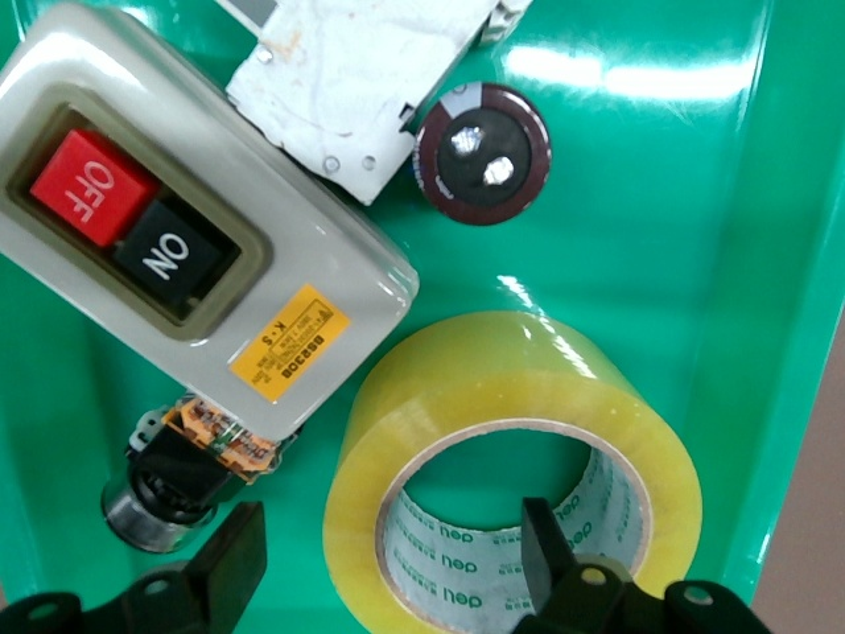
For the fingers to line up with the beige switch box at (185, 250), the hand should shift 4 cm left.
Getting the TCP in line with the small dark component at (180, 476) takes 7 cm left and 1 cm up.
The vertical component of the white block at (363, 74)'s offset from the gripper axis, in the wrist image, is 12 cm up.
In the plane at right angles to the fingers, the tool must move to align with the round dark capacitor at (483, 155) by 2 cm right and 10 cm up.
